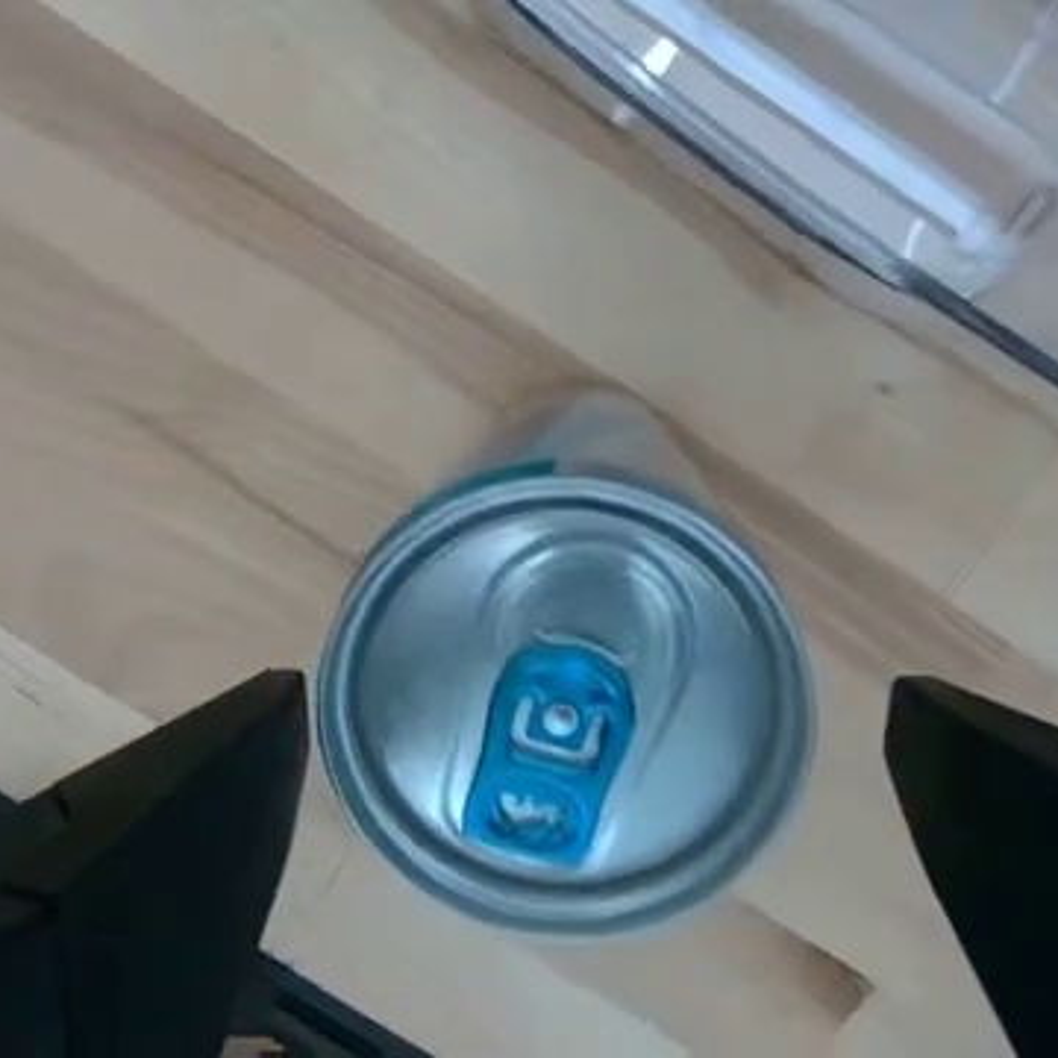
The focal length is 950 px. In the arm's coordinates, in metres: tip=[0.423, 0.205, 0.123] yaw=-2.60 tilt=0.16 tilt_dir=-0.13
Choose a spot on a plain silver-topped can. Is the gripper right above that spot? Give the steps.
Plain silver-topped can: at (568, 721)
Spot straight below the gripper: (603, 697)
Offset right in the image ≈ -0.004 m
Offset up in the image ≈ 0.001 m
Image right, in the arm's axes = (cos(yaw), sin(yaw)) = (cos(-2.60), sin(-2.60)) = (-0.857, -0.516)
Image up, in the arm's axes = (-sin(yaw), cos(yaw)) = (0.516, -0.857)
Move = offset right · image right + offset up · image up = -0.004 · (-0.857, -0.516) + 0.001 · (0.516, -0.857) = (0.004, 0.001) m
Target = tip + move = (0.423, 0.205) + (0.004, 0.001) = (0.427, 0.206) m
Length of the move = √(0.004² + 0.001²) = 0.004 m
Lined up (within 0.02 m)? 0.004 < 0.02, so yes
